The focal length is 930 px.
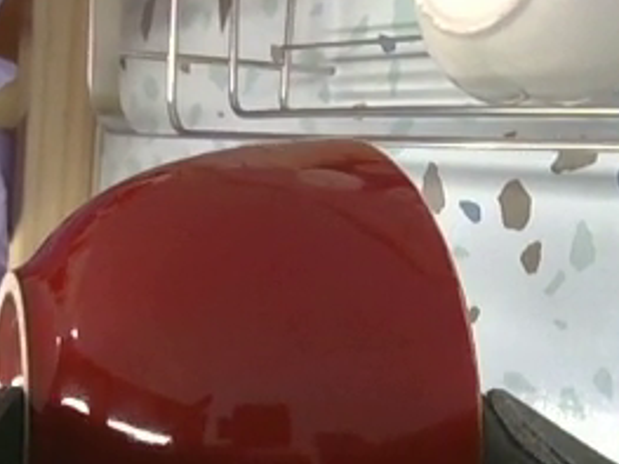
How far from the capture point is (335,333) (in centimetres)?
13.5

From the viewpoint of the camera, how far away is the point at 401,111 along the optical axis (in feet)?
1.28

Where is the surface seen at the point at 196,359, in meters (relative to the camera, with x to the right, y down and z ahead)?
(-0.016, 0.018, 0.133)

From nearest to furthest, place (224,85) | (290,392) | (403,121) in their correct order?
1. (290,392)
2. (403,121)
3. (224,85)

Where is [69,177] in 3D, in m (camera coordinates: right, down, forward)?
(-0.150, -0.034, 0.575)

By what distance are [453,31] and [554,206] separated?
0.279 feet

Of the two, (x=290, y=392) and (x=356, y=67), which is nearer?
(x=290, y=392)

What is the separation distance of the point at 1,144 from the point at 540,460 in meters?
0.47

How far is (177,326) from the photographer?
0.439 feet

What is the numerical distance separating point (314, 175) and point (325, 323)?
0.03 metres

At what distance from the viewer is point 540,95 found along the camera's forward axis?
299mm

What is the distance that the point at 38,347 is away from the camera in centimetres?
14.0

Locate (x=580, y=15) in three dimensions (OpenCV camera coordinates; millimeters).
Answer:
(77, -62, 274)

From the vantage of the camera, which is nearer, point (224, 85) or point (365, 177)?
point (365, 177)

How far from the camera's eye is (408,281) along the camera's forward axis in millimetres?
138

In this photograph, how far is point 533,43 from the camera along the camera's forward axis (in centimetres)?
28.1

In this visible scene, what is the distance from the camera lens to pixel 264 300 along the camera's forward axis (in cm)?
13.5

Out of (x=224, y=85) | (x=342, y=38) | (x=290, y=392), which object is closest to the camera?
(x=290, y=392)

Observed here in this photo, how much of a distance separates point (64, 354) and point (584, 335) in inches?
9.48

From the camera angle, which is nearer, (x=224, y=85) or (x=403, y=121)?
(x=403, y=121)

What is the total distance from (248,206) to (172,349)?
0.083 ft

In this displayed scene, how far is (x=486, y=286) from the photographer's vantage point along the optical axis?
0.37 metres

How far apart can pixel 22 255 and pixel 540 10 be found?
38.5 cm
